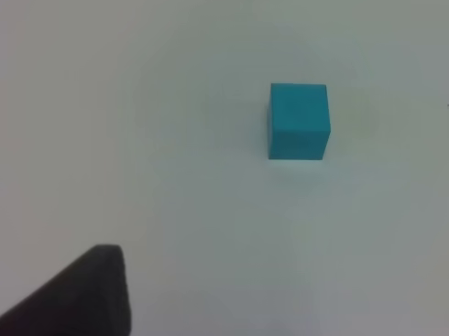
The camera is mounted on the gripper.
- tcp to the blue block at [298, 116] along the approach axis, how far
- It's 241 mm.
